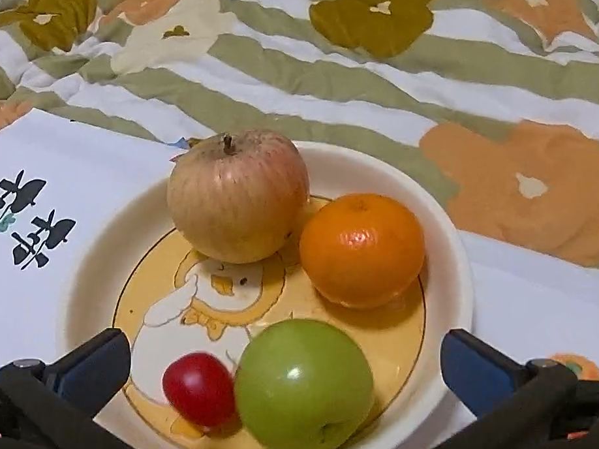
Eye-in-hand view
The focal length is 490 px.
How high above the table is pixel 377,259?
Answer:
4.5 cm
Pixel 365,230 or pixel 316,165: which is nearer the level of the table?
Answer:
pixel 316,165
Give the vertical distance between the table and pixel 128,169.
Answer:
0.0 cm
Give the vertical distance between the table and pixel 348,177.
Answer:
2.5 cm
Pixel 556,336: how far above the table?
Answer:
0.0 cm
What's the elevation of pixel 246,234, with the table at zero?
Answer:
4.3 cm
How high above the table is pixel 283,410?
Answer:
5.7 cm
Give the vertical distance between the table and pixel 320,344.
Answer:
6.3 cm
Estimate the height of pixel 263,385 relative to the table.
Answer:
6.0 cm
